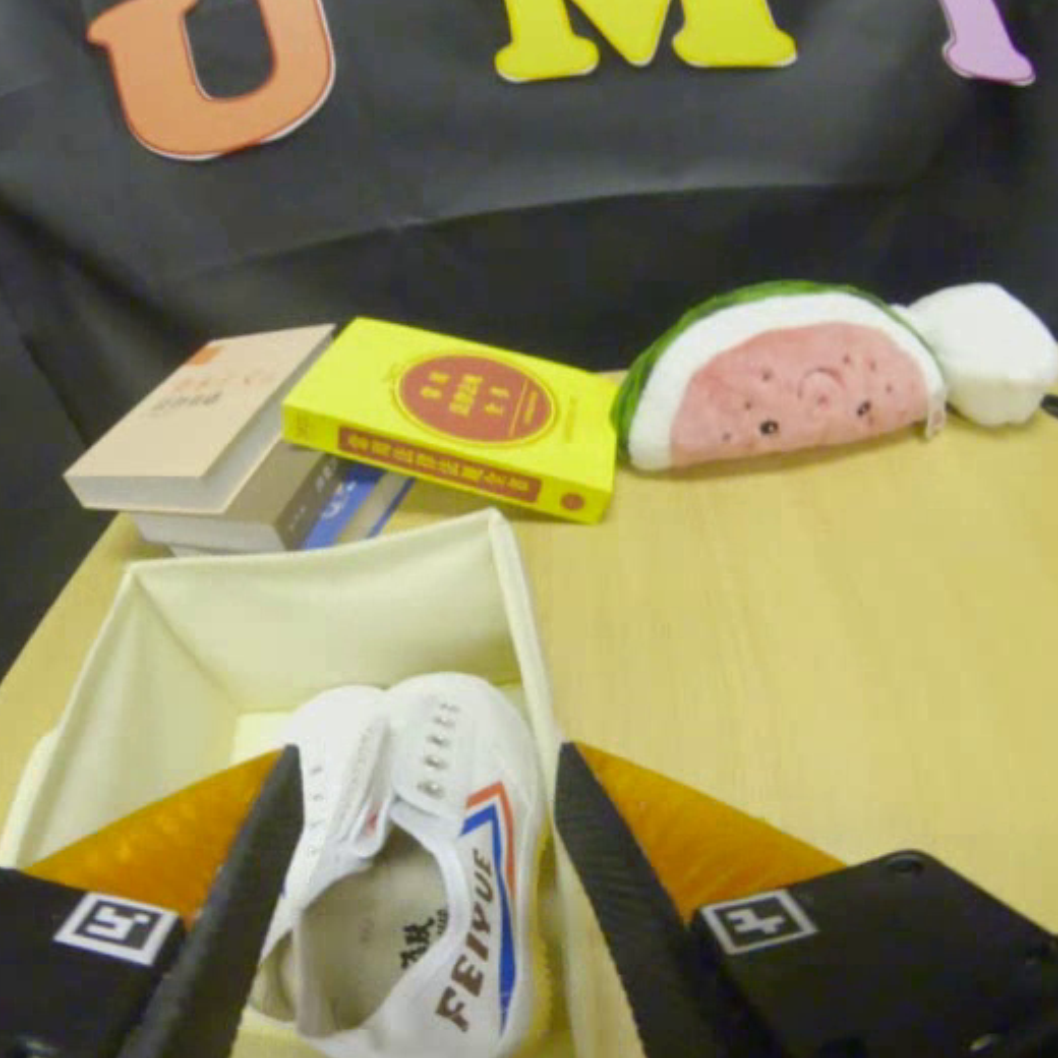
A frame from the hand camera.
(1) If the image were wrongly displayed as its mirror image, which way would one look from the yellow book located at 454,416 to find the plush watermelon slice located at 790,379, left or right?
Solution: left
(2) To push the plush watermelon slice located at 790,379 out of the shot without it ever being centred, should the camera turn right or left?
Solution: left
